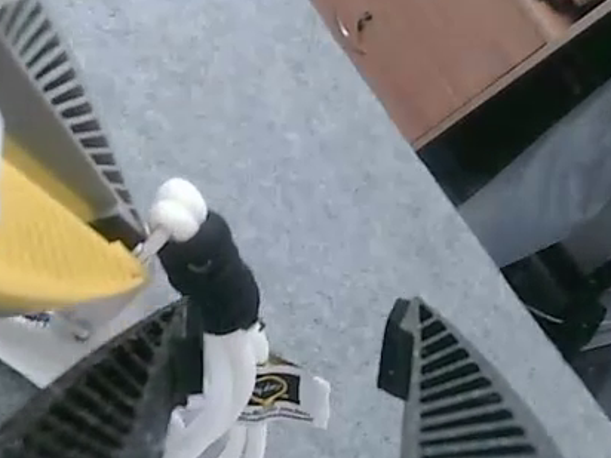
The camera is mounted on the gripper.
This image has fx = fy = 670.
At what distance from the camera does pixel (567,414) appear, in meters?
Approx. 0.516 meters.
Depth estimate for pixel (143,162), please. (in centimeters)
Approx. 39.9 centimeters.
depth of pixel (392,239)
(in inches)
Approx. 19.3 inches.
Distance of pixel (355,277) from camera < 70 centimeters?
Yes.
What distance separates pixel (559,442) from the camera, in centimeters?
Approx. 50.0 centimeters.
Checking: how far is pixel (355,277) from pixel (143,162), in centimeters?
Approx. 16.0 centimeters.
